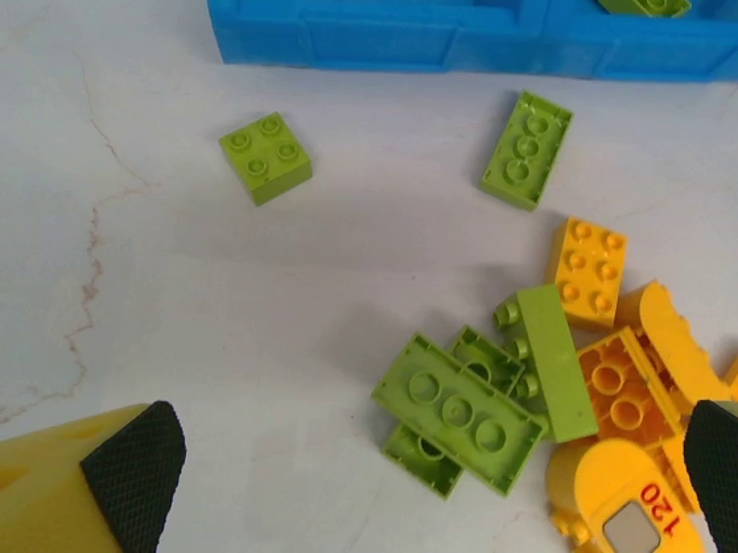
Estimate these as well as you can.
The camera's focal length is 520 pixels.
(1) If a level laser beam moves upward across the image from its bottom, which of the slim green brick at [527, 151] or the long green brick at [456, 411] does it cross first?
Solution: the long green brick
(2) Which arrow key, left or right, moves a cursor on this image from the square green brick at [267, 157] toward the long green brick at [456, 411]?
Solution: right
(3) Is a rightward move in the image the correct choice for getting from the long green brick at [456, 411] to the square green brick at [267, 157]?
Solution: no
